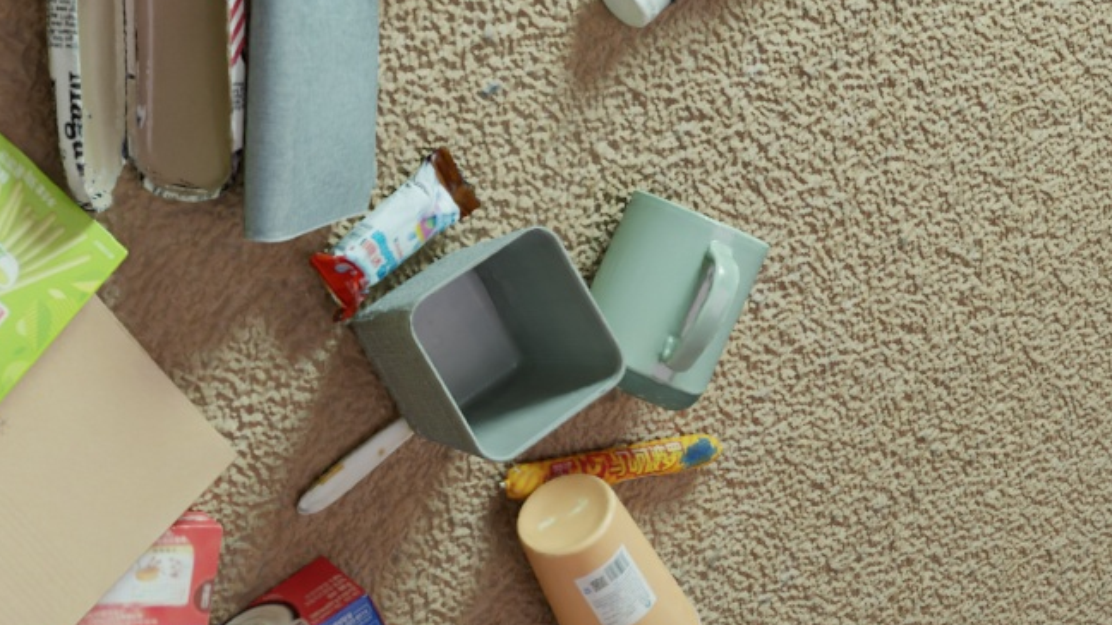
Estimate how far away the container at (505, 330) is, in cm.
80.3
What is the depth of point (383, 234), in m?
0.813
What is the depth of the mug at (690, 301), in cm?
87.2
